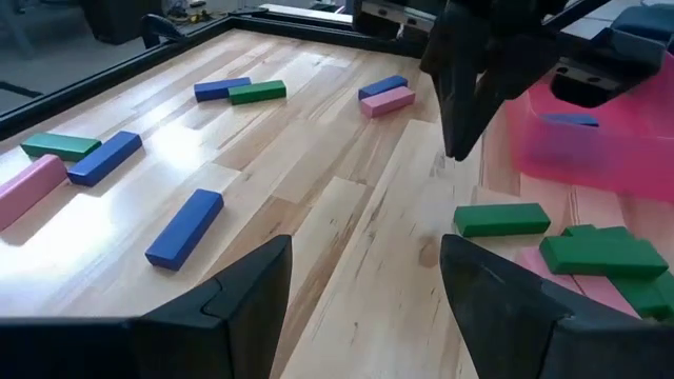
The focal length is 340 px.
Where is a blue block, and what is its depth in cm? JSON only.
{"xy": [185, 227], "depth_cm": 27.1}
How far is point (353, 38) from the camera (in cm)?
60.8
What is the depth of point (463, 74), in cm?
20.1
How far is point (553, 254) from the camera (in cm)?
24.1
